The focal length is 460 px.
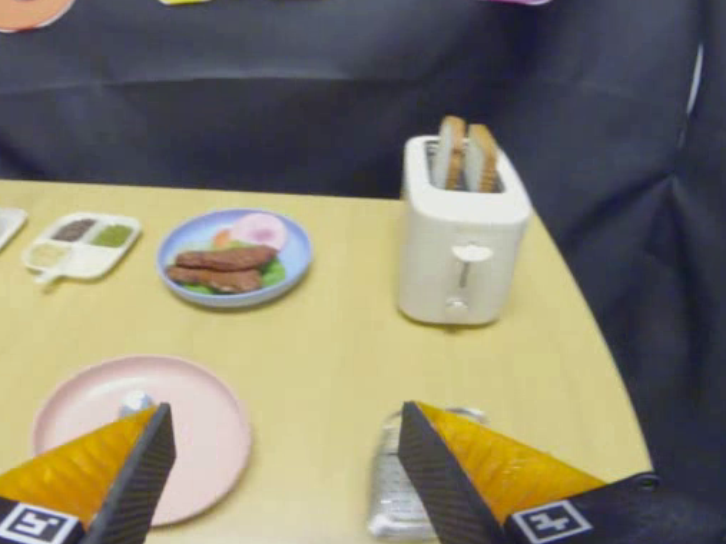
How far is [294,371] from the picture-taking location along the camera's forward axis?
45.8cm

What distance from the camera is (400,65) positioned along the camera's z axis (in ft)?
2.342

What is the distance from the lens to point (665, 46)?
627 millimetres

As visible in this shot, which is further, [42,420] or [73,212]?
[73,212]

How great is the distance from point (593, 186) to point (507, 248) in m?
0.543

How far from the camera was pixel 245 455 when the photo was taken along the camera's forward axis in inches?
13.67

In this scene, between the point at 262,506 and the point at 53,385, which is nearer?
the point at 262,506

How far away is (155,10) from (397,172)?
0.570m

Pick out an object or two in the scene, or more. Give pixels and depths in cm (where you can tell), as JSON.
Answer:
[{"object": "white toaster", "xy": [461, 241], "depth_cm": 44.6}, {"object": "white divided dish", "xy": [82, 245], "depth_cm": 56.2}, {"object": "wire cutlery holder", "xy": [395, 490]}, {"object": "pink plate", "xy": [199, 420], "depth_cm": 38.4}]

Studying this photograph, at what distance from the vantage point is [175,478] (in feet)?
1.086

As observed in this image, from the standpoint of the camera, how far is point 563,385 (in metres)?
0.438

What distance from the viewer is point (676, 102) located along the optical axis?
688 millimetres

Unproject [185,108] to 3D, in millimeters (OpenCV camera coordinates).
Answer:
(-321, -341, 749)

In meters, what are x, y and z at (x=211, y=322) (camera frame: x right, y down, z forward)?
(-0.170, 0.070, 0.506)

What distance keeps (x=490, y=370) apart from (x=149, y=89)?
0.767 m

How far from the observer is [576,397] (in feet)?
1.384

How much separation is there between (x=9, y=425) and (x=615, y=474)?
57.8 cm

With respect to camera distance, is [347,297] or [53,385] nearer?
[53,385]
